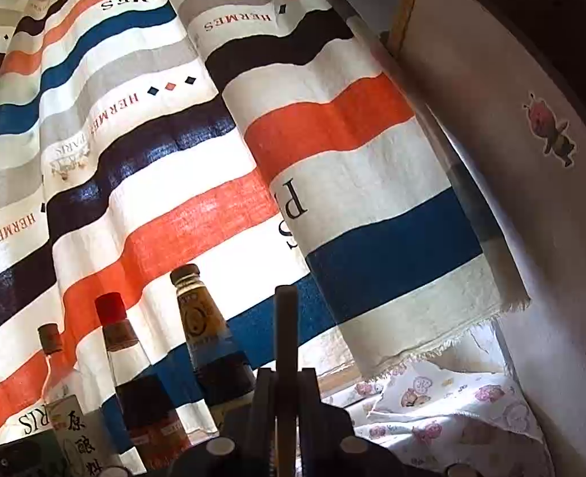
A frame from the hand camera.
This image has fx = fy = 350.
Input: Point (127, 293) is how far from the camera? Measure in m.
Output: Approximately 0.403 m.
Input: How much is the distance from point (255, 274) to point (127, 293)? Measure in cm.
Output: I'd say 17.0 cm.
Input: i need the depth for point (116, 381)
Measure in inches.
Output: Roughly 13.0 in from the viewpoint.
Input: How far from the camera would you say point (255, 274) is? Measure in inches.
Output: I'd estimate 15.1 in.
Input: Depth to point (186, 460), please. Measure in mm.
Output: The camera is 63 mm from point (186, 460).
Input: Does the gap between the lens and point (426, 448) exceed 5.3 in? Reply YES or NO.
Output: YES.
